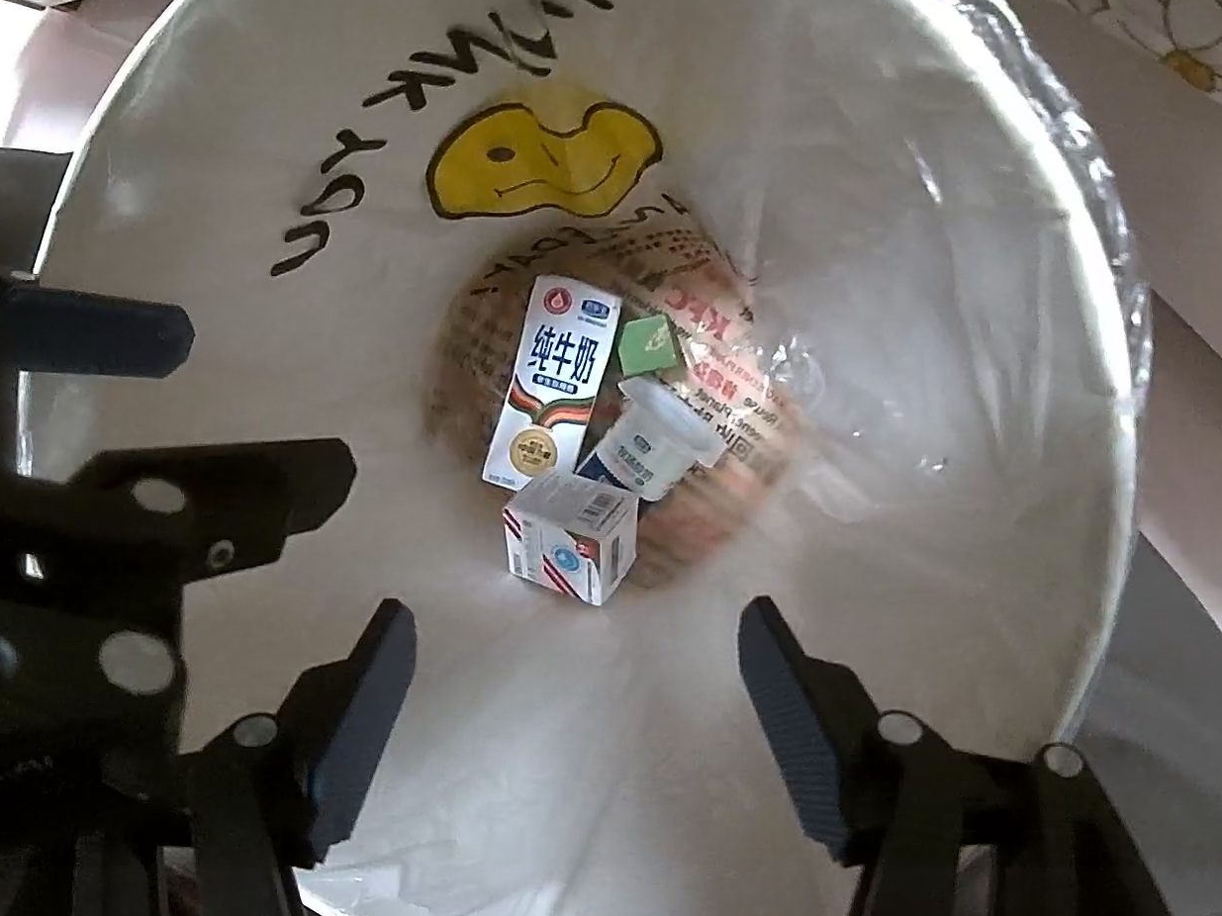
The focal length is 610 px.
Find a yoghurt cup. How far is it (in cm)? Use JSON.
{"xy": [651, 440], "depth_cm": 31.2}
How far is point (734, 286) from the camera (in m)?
0.292
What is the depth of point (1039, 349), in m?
0.074
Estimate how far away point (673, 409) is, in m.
0.317
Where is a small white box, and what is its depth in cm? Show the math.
Position in the image: (574, 534)
Endpoints: (505, 512), (635, 557)
Size in the image = √((635 - 505)² + (557 - 512)²) = 138 px
True size ≈ 7.0 cm
Depth = focal length · true size / size in the image = 610 · 7.0 / 138 = 30.9 cm
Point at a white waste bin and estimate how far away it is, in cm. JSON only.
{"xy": [117, 141], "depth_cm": 10.4}
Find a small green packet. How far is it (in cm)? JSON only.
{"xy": [648, 344], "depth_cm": 32.5}
